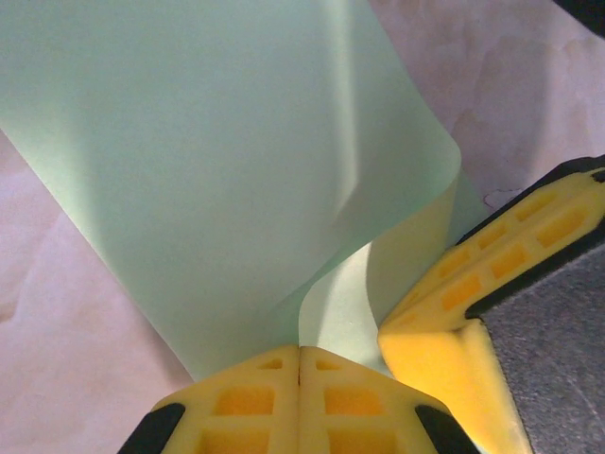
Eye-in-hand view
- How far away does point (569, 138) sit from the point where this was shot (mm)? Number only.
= 133
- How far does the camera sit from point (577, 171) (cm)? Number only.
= 9
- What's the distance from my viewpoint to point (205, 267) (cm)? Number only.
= 9
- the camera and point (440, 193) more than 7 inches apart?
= No.
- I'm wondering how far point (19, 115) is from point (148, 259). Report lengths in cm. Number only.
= 4
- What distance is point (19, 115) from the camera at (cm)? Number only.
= 8
